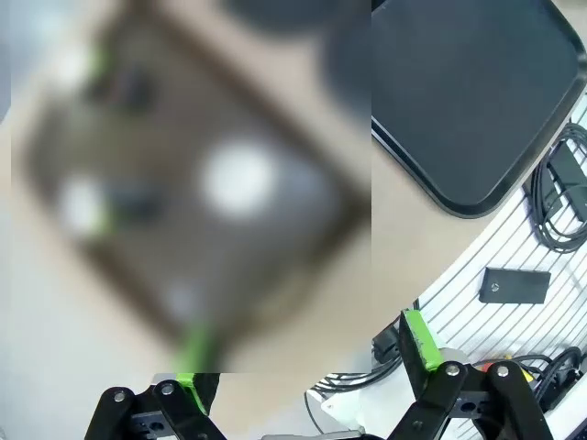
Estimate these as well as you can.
Query: What is the depth value of the spot at pixel (508, 216)?
Result: 490 mm.
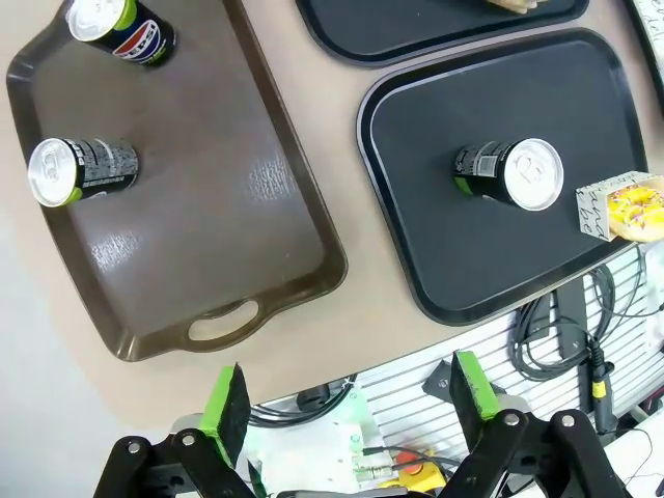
Query: What is the depth value of the spot at pixel (58, 403)?
Result: 421 mm.
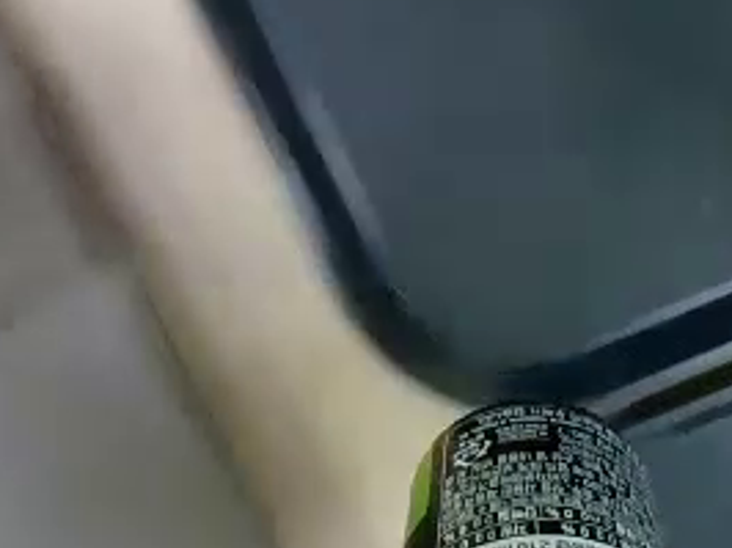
Query: What is the depth value of the spot at pixel (4, 422)?
Result: 304 mm.
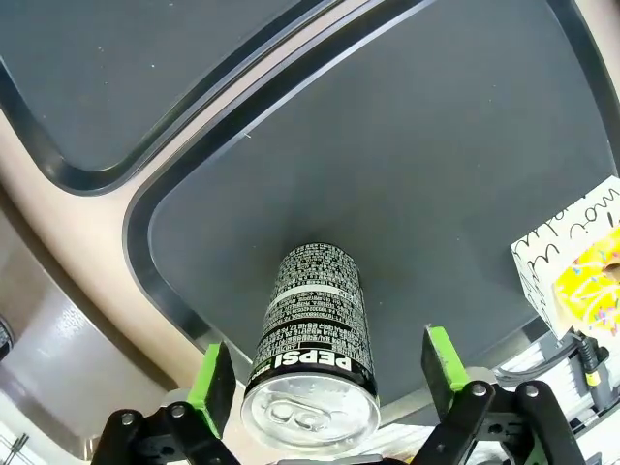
Query: What is the depth value of the spot at pixel (115, 387)?
Result: 282 mm.
